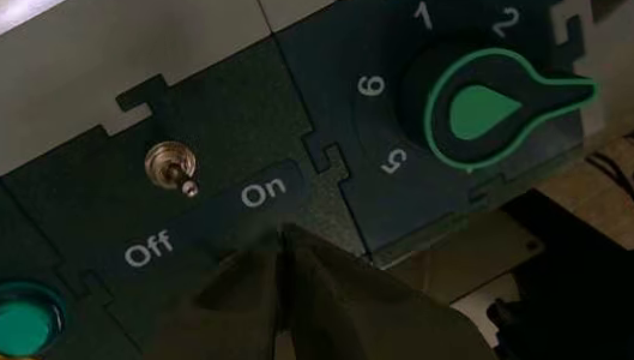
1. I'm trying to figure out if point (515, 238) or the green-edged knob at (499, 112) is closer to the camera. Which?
The green-edged knob at (499, 112) is nearer the lens.
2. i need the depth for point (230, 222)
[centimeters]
19.0 centimeters.
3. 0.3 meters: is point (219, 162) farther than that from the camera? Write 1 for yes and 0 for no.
0
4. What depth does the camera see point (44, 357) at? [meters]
The depth is 0.190 meters.
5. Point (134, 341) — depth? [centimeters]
The camera is 20.0 centimeters from point (134, 341).
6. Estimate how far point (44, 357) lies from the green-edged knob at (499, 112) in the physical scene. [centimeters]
Best guess: 18.8 centimeters.
